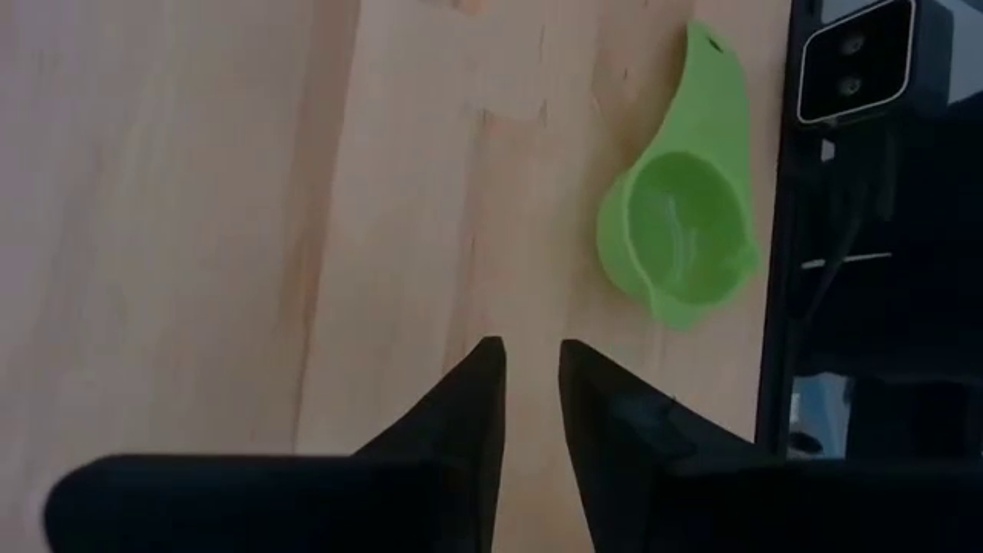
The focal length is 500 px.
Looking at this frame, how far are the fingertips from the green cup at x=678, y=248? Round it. About 4 in from the green cup at x=678, y=248.
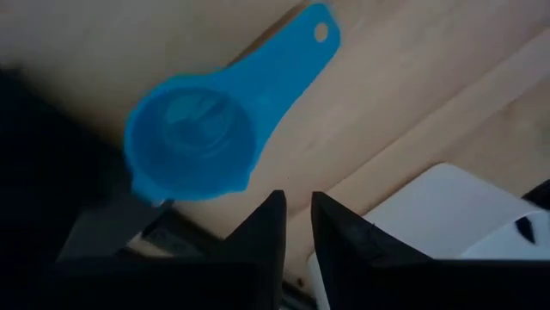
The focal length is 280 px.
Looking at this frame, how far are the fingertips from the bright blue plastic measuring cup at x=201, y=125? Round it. About 4 in from the bright blue plastic measuring cup at x=201, y=125.
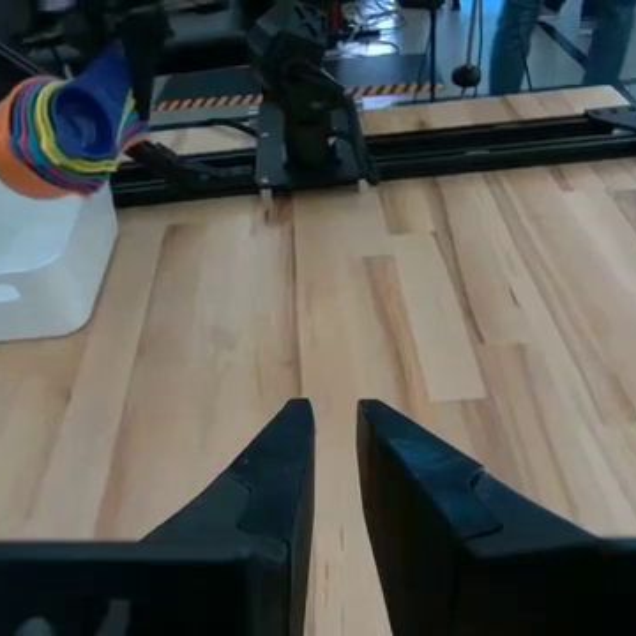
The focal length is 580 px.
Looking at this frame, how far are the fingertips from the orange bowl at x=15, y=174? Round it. About 15 in from the orange bowl at x=15, y=174.
